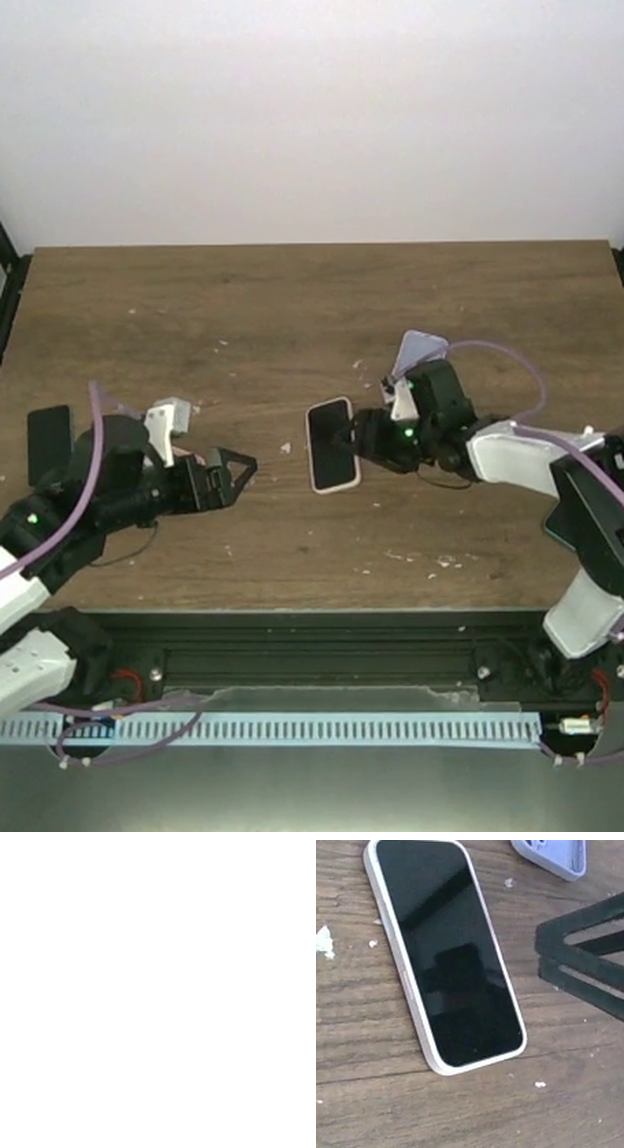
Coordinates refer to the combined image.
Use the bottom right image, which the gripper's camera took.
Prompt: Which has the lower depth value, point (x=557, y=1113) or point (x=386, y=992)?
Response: point (x=386, y=992)

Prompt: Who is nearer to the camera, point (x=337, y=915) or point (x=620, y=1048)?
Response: point (x=337, y=915)

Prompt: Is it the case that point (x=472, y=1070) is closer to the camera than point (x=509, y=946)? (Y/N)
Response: Y

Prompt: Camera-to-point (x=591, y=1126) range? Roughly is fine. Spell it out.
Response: thirty-eight centimetres

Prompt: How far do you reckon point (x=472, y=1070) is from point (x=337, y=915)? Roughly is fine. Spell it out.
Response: twelve centimetres

